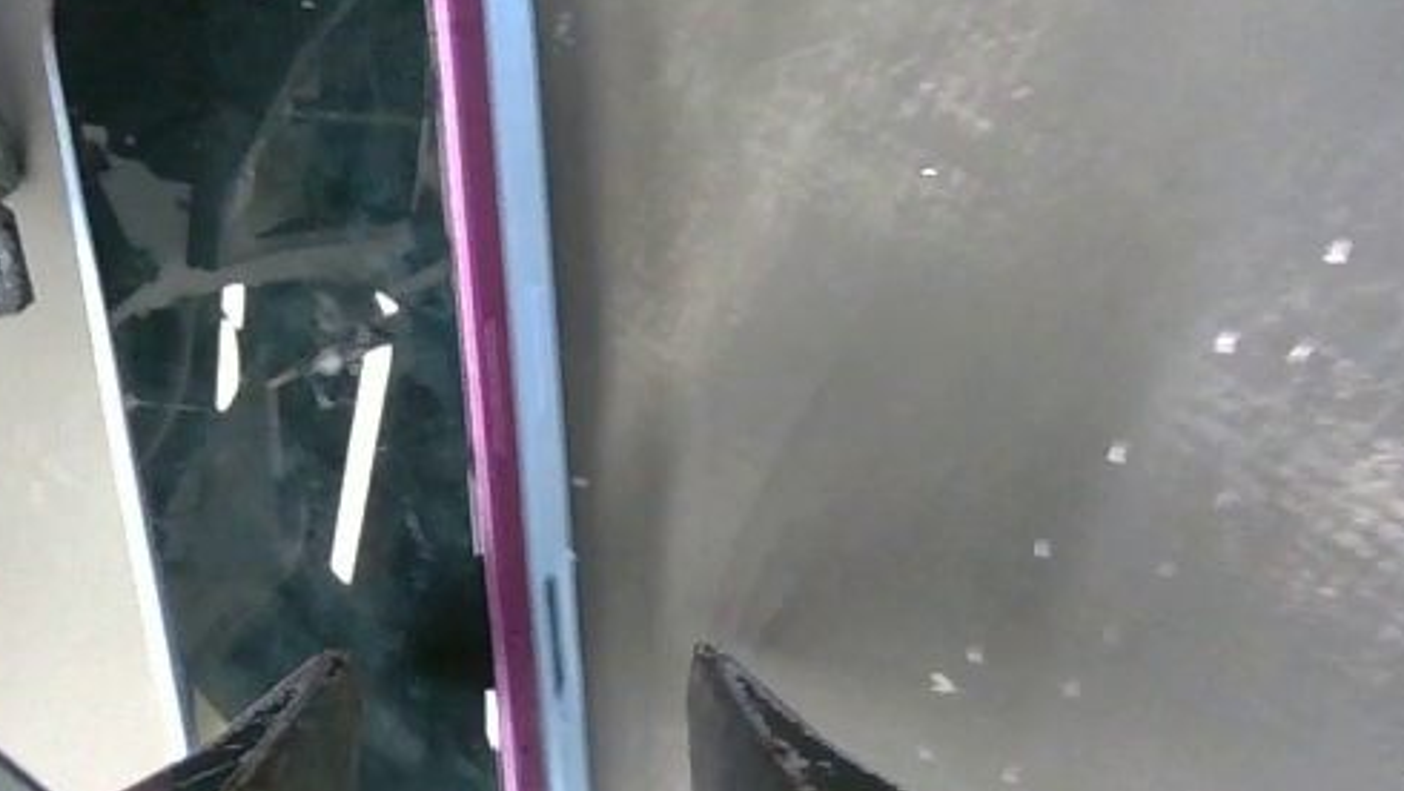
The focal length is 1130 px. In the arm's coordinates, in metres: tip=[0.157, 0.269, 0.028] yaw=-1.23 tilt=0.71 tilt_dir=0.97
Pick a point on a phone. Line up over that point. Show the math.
Phone: pixel (296, 87)
Spot straight below the gripper: (524, 677)
Gap right in the image: about -0.027 m
Gap up in the image: about 0.073 m
Image right, in the arm's axes = (cos(yaw), sin(yaw)) = (cos(-1.23), sin(-1.23)) = (0.334, -0.942)
Image up, in the arm's axes = (-sin(yaw), cos(yaw)) = (0.942, 0.334)
Move = gap right * image right + gap up * image up = -0.027 * (0.334, -0.942) + 0.073 * (0.942, 0.334) = (0.060, 0.050) m
Target = tip + move = (0.157, 0.269) + (0.060, 0.050) = (0.217, 0.319) m
Distance to move = sqrt(0.060^2 + 0.050^2) = 0.078 m
Lined up before moving (within 0.02 m)? 0.078 >= 0.02, so no
